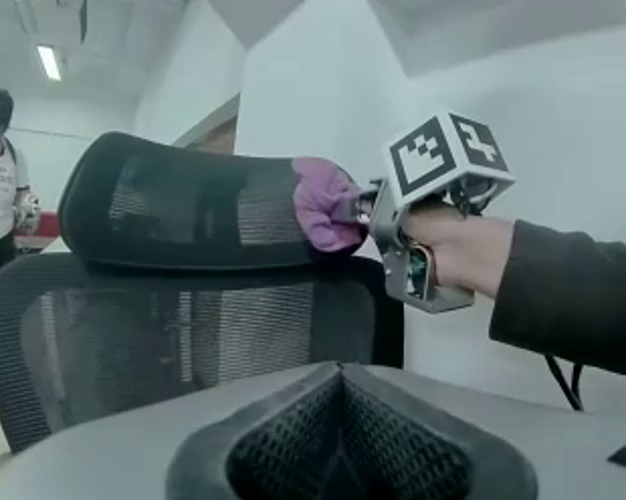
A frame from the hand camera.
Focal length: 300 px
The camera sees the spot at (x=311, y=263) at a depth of 450 millimetres.
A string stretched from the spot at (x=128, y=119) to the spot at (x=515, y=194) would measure 5785 millimetres.
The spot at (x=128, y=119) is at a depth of 4522 millimetres.
